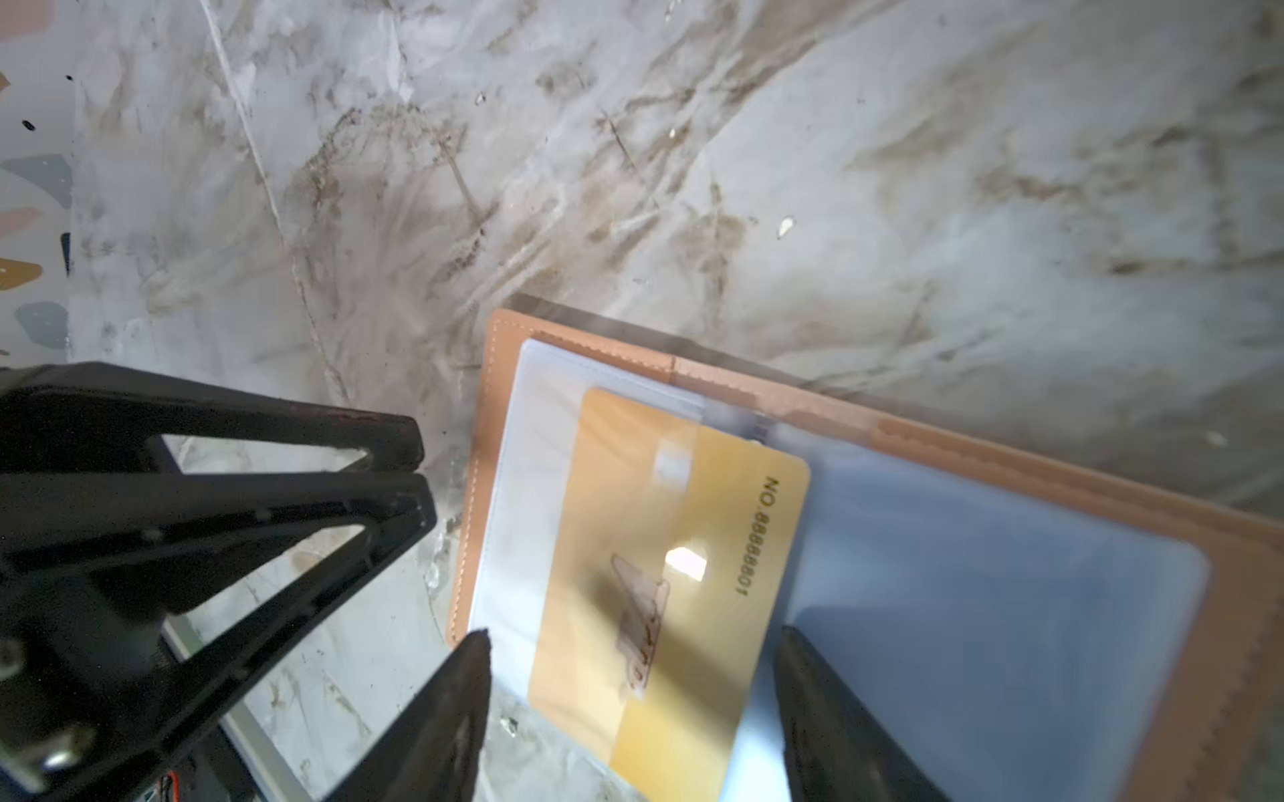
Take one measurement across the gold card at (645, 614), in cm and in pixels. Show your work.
Actual span ≈ 8.4 cm
Edges: (603, 760), (701, 425)
Span in pixels = √((701 − 603)² + (760 − 425)²) = 349 px
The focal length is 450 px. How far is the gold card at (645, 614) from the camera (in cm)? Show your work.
Depth = focal length × actual span ÷ span in pixels = 450 × 8.4 ÷ 349 = 10.8 cm
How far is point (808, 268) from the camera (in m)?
0.097
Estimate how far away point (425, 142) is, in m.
0.151
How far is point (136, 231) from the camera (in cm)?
27.6
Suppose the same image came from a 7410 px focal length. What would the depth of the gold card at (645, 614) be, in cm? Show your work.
Depth = focal length × actual span ÷ span in pixels = 7410 × 8.4 ÷ 349 = 178.3 cm
